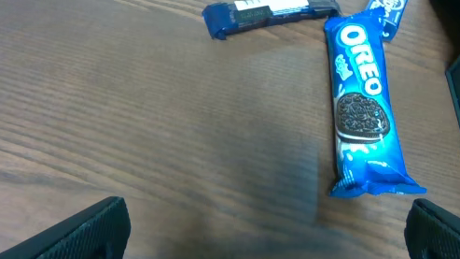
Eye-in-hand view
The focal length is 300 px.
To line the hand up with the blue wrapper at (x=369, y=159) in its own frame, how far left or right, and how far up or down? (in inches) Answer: right: 2.6 / down: 1.6
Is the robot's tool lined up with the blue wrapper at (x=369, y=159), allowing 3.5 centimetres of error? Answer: no
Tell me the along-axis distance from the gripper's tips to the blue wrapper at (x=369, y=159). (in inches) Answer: 3.4
